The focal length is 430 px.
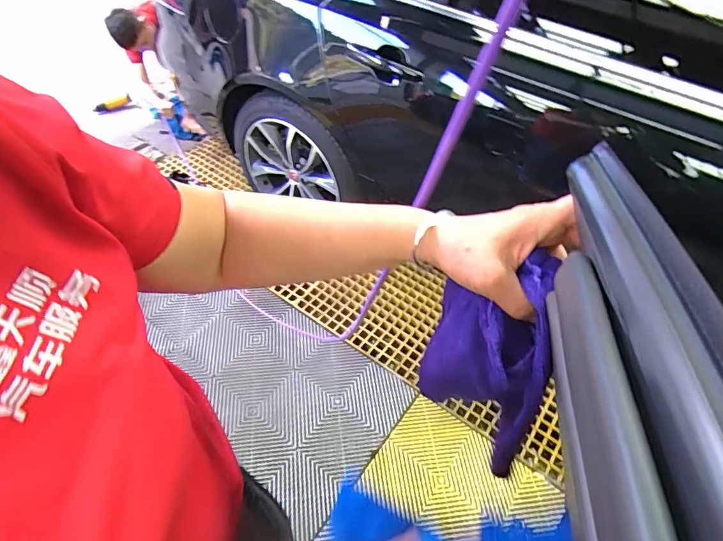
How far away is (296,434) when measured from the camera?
1.404 m

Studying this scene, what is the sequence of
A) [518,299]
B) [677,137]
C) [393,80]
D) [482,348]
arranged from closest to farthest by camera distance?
[518,299] → [482,348] → [677,137] → [393,80]

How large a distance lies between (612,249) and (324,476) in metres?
1.315

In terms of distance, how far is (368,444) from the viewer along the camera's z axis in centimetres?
139.3

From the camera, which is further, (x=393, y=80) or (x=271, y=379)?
(x=271, y=379)

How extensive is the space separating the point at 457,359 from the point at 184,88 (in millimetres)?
2144

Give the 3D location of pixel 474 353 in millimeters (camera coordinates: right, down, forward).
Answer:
(90, 66, 345)

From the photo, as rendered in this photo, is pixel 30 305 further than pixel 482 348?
No

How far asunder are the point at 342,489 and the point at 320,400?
11.51 inches

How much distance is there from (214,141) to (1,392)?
7.838 feet

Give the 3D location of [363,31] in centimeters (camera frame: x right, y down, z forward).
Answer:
(0.7, -73.7, 133.9)

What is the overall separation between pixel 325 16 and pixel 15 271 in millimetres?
1493

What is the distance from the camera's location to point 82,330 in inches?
8.99

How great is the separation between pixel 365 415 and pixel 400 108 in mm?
1074

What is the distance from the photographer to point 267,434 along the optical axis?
139.0 centimetres

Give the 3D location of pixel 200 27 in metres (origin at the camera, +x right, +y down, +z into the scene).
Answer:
(-0.600, -0.904, 1.616)

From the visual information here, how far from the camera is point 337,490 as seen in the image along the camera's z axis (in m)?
1.313

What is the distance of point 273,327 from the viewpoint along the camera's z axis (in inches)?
63.97

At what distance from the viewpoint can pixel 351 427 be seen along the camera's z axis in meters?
1.423

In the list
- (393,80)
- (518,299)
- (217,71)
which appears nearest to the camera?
(518,299)

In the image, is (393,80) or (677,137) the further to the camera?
(393,80)

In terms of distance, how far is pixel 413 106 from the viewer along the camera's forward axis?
152.8 cm

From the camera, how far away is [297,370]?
1561mm
